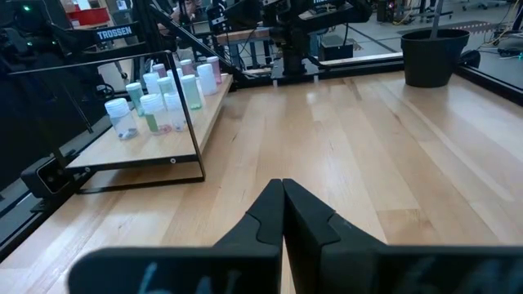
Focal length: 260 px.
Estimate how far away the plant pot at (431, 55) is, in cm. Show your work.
Physical size ≈ 9.9 cm
Edge pixels: (435, 39), (435, 86)
Size in the image = 86 - 39 = 47 px
Distance = focal length × physical size / size in the image = 260 × 9.9 / 47 = 54.8 cm
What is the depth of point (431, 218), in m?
0.26
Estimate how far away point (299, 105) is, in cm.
56.8
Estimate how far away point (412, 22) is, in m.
4.03
